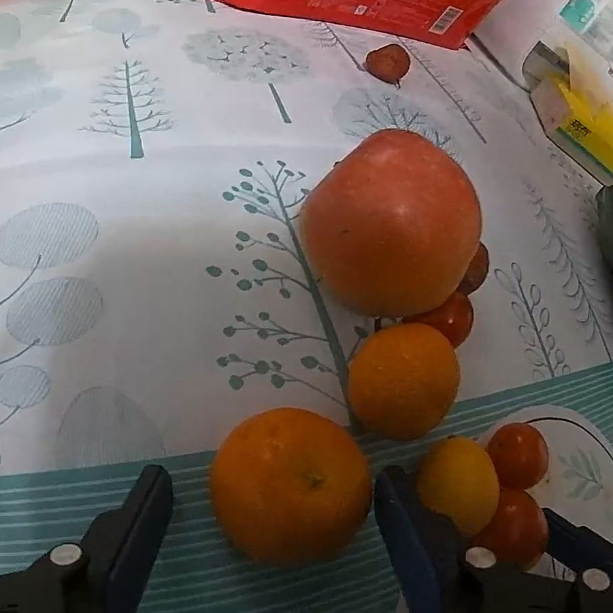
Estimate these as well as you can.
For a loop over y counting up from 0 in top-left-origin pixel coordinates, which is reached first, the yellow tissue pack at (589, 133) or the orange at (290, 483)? the yellow tissue pack
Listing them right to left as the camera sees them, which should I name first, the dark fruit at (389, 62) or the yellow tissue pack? the yellow tissue pack
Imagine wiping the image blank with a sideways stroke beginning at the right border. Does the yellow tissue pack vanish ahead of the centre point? yes
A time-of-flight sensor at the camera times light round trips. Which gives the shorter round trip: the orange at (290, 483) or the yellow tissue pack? the orange
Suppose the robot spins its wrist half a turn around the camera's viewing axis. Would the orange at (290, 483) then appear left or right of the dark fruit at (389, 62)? right
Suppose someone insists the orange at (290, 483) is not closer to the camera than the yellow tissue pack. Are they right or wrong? wrong
